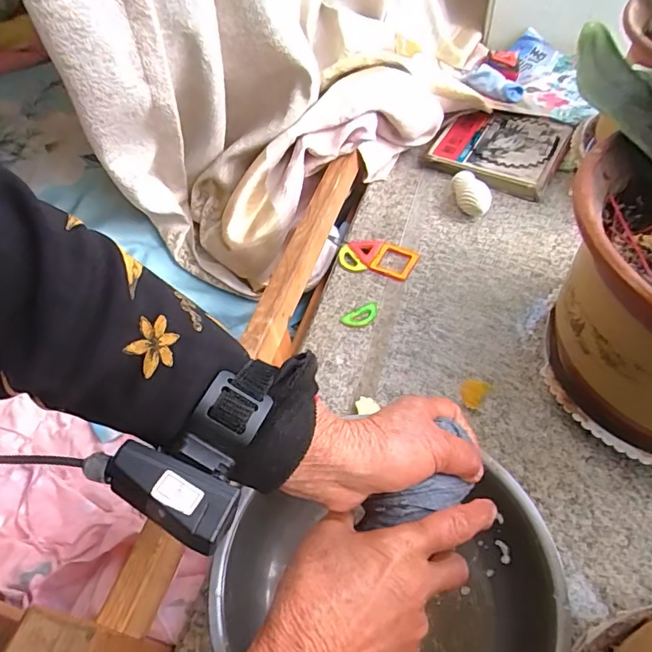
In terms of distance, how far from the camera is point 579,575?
0.457 m

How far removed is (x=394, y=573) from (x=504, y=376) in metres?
0.363

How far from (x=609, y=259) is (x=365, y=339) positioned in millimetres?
311

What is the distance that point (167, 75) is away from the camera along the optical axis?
527 millimetres

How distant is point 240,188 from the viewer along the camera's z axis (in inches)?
25.97

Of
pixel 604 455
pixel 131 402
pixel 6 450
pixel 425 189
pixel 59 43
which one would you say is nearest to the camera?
pixel 131 402

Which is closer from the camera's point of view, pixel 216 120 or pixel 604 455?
pixel 604 455

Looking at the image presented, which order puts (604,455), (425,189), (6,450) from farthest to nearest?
(425,189) > (6,450) > (604,455)

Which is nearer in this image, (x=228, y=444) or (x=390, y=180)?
(x=228, y=444)

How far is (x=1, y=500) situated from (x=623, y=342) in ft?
2.376

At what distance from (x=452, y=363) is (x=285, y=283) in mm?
224

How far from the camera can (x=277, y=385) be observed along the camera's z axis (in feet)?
0.954

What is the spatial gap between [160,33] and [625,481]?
0.652 m

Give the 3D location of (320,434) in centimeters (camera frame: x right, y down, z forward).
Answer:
(-0.4, 6.4, 29.3)

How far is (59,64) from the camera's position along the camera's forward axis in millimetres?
475

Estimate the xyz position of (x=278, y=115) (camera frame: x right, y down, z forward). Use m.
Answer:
(-0.063, -0.278, 0.653)

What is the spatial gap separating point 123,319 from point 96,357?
2.4 cm

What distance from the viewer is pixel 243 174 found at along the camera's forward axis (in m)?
0.684

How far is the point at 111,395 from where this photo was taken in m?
0.263

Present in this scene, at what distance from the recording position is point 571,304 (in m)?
0.495

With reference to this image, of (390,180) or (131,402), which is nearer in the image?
(131,402)

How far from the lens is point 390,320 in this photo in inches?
25.45

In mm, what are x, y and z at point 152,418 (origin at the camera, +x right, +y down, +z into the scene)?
(-94, 51, 269)
